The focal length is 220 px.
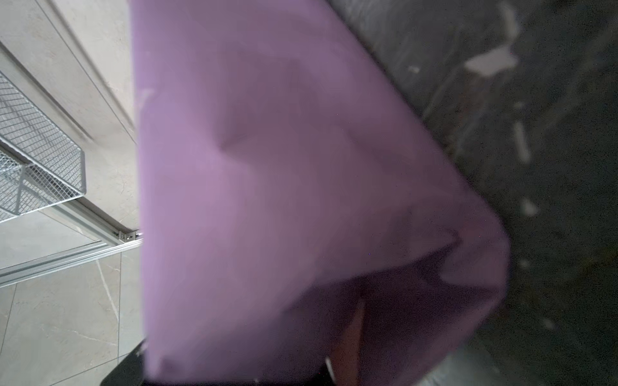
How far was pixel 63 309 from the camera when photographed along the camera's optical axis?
0.574 m

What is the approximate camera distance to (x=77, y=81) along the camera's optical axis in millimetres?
331

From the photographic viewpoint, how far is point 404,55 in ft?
0.210

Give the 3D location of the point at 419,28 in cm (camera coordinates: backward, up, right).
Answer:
(-5.8, 4.2, 3.3)

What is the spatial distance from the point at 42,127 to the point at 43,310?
20.53 inches

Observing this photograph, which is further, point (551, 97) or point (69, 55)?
point (69, 55)

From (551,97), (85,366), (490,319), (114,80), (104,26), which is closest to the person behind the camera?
(551,97)

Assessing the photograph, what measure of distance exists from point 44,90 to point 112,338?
551mm

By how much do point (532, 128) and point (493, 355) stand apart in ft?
0.194

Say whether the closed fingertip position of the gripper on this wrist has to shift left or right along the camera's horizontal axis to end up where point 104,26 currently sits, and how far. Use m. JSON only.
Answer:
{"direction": "left", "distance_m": 0.259}

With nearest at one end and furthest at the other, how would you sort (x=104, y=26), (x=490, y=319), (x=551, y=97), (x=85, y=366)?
(x=551, y=97) < (x=490, y=319) < (x=104, y=26) < (x=85, y=366)

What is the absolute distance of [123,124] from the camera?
406mm

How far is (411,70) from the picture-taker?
6.3 cm

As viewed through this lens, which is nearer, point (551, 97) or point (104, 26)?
point (551, 97)

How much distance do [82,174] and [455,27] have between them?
50.7 cm

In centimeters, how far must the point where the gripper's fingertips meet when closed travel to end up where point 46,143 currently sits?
47.1

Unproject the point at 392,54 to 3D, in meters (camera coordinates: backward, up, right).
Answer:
(-0.067, 0.040, 0.030)

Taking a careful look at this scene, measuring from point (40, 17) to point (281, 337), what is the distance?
17.62 inches

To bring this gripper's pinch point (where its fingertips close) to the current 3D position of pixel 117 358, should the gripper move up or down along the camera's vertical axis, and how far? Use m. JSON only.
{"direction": "down", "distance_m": 0.331}

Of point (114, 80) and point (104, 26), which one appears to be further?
point (114, 80)

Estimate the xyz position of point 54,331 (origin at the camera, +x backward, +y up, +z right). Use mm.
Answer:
(-550, -329, -614)

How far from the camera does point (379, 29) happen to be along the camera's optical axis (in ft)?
0.226

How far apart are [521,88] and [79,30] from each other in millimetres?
454

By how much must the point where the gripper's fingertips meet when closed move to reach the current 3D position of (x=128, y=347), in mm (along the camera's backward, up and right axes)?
(-451, -314, -419)

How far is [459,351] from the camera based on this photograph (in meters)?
0.072

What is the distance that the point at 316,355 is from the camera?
0.062 metres

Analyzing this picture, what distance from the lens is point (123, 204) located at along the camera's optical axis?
56.4cm
